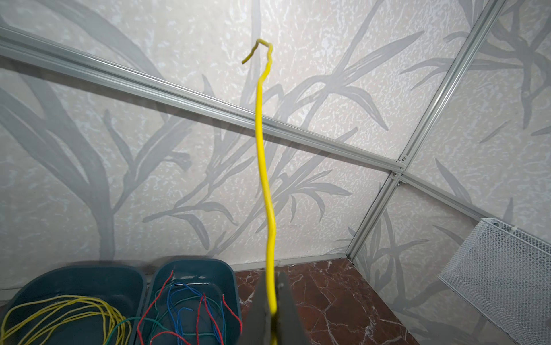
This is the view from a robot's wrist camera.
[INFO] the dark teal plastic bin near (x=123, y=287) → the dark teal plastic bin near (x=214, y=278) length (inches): 6.9
